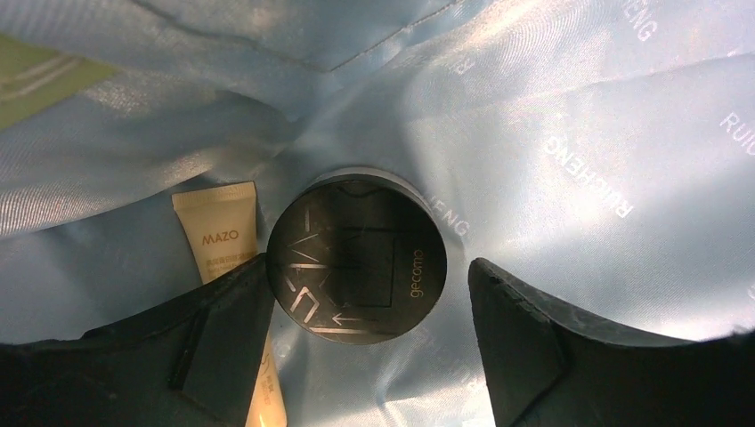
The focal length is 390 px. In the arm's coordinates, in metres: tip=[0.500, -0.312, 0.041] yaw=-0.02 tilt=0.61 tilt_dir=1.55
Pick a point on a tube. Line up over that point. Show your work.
Tube: at (215, 211)
Where the gripper would land: (370, 262)
Gap right in the image ~ -0.057 m
Gap up in the image ~ 0.021 m
Image right, in the arm's axes = (cos(yaw), sin(yaw)) = (cos(-0.02), sin(-0.02)) = (1.000, -0.020)
Image up, in the arm's axes = (-sin(yaw), cos(yaw)) = (0.020, 1.000)
Move = gap right * image right + gap up * image up = -0.057 * (1.000, -0.020) + 0.021 * (0.020, 1.000) = (-0.057, 0.022) m
New position = tip + move = (0.500, -0.312) + (-0.057, 0.022) = (0.443, -0.290) m
Length of the move = sqrt((-0.057)**2 + 0.022**2) = 0.061 m
Lined up before moving (within 0.02 m)? 0.061 >= 0.02, so no
